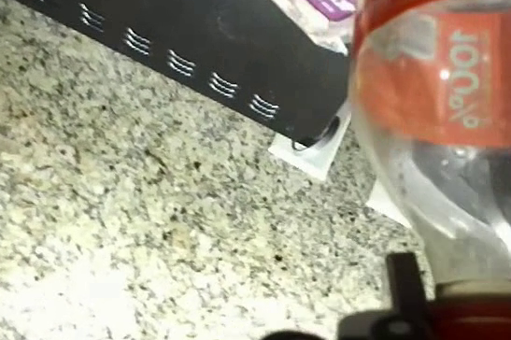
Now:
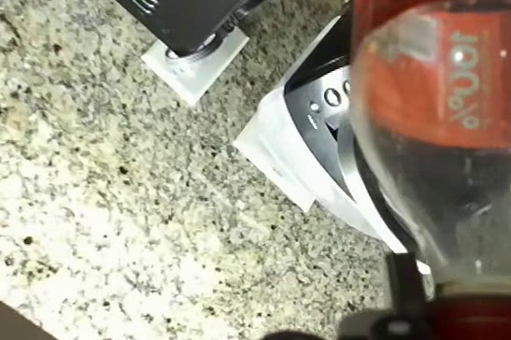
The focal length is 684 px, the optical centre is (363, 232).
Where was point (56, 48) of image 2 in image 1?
[196, 165]
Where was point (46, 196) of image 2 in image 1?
[220, 300]
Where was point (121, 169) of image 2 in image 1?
[277, 257]
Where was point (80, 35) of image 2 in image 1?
[213, 146]
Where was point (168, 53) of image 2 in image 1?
[294, 145]
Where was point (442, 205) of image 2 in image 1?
moved
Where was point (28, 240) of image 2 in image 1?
out of view
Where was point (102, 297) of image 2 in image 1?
out of view
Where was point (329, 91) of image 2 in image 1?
hidden
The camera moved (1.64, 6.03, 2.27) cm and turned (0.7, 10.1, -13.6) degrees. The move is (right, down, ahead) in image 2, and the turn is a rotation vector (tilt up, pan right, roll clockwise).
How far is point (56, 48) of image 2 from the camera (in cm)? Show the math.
Match in image 1: (196, 165)
Lens distortion: small
Without the rotation = (196, 165) rotated by (-0.7, -10.1, 13.6) degrees = (84, 115)
Disparity in y = 115 - 48 = 67 px
Pixels from centre = 115 - 232 = -117 px
Depth = (focal length * move down - pixels from centre * move ahead) / disparity = (684 * 6.03 - (-117) * 2.27) / 67 = (4124.52 - (-265.59)) / 67 = 4390.11 / 67 = 65.5 cm
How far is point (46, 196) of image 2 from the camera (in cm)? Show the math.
Match in image 1: (220, 300)
Lens distortion: small
Without the rotation = (220, 300) rotated by (-0.7, -10.1, 13.6) degrees = (75, 260)
Disparity in y = 260 - 196 = 64 px
Pixels from centre = 260 - 232 = 28 px
Depth = (focal length * move down - pixels from centre * move ahead) / disparity = (684 * 6.03 - 28 * 2.27) / 64 = (4124.52 - 63.56) / 64 = 4060.96 / 64 = 63.5 cm
